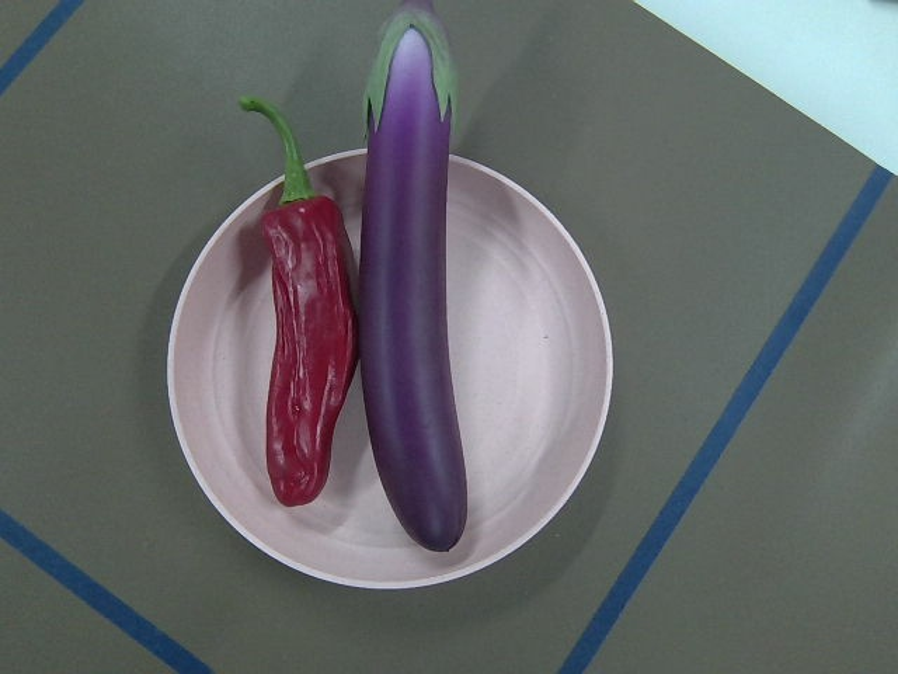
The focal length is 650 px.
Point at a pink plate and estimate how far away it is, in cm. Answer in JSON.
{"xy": [560, 351], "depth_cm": 31.1}
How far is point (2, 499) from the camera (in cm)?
30.5
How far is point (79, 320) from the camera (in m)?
0.317
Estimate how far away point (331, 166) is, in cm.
30.1
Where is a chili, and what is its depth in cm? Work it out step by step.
Position in the image: (307, 365)
Endpoints: (293, 137), (319, 493)
Size in the image = √((319 − 293)² + (493 − 137)²) = 357 px
Physical size ≈ 16.0 cm
Depth = focal length × physical size / size in the image = 650 × 16.0 / 357 = 29.1 cm
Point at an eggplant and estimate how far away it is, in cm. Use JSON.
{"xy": [411, 322], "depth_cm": 27.1}
